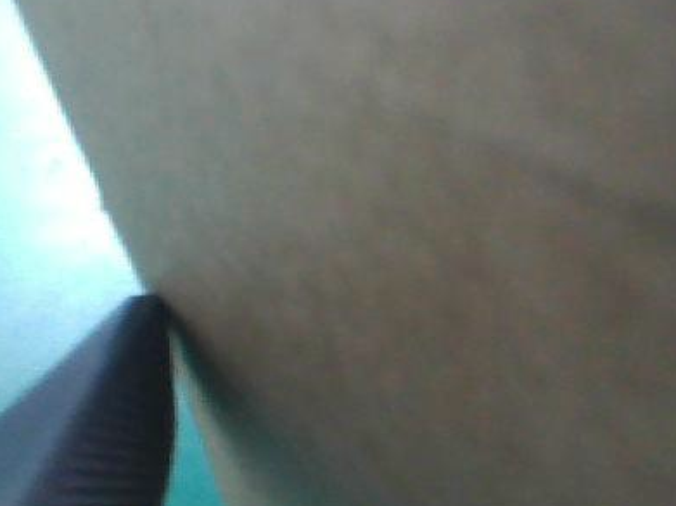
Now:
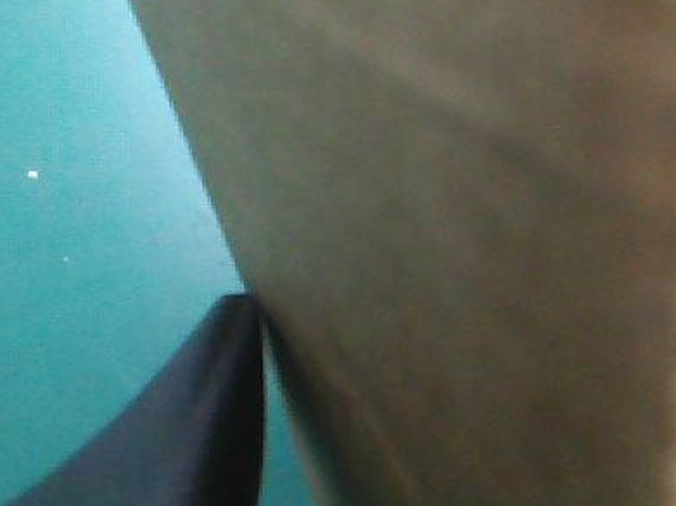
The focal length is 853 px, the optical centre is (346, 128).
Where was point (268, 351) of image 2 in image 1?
on the gripper
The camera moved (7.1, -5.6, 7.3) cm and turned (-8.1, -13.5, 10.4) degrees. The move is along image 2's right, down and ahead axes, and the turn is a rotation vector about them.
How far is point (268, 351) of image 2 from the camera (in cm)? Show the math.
Same point in image 1: it moves with the camera, so can't triangulate
Estimated depth ~ 11.5 cm
